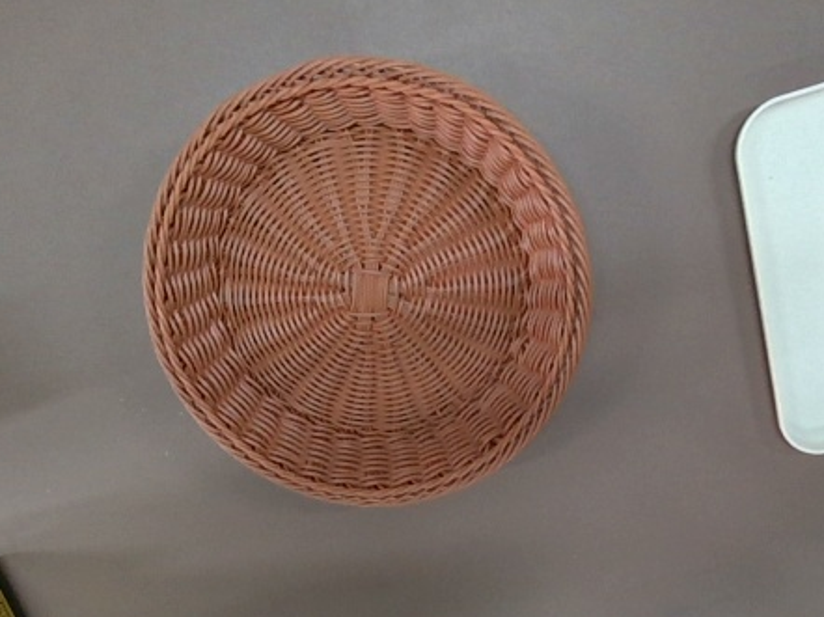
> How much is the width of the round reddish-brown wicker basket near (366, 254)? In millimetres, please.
288 mm or so.
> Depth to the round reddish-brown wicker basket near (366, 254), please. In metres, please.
The round reddish-brown wicker basket near (366, 254) sits about 0.498 m away.
